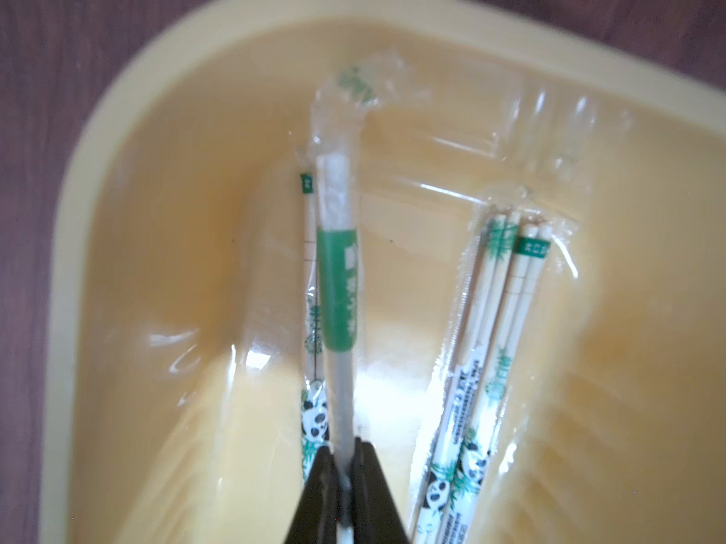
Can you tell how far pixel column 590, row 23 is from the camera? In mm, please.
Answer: 107 millimeters
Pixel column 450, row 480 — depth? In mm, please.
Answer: 139 millimeters
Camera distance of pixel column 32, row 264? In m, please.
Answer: 0.105 meters
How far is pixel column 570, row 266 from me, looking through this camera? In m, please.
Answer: 0.124 meters
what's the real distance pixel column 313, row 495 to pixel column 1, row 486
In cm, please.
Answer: 16.1 centimeters
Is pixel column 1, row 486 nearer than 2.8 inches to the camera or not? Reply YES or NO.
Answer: NO
